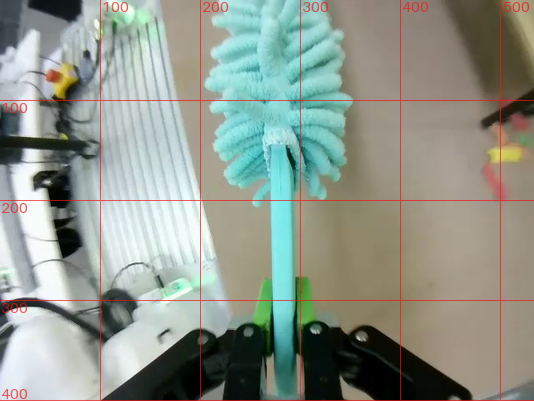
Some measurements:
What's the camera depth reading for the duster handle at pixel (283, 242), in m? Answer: 0.119 meters.
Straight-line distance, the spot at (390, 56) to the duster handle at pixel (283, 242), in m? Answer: 0.326 meters.
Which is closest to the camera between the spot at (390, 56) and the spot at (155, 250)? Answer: The spot at (390, 56).
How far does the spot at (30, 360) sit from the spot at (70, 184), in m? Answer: 0.604 meters.
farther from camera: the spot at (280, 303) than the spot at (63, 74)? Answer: Nope.
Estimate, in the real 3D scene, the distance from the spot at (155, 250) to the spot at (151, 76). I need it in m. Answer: 0.397 meters.
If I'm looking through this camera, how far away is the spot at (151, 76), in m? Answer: 0.613 meters.
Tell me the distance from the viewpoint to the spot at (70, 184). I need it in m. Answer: 0.734 meters.
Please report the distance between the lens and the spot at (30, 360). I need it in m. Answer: 0.256 meters.
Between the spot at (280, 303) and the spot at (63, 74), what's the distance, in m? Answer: 0.888 meters.
